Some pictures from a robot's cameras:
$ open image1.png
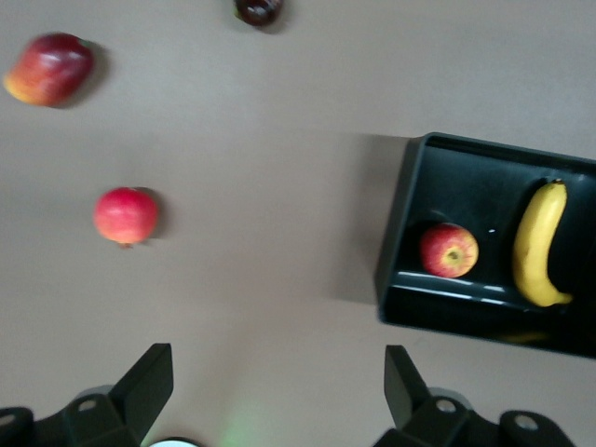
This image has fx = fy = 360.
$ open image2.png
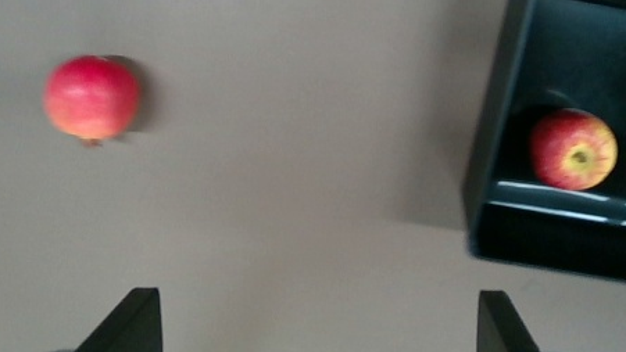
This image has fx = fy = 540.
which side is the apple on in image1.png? right
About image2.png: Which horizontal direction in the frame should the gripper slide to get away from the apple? left
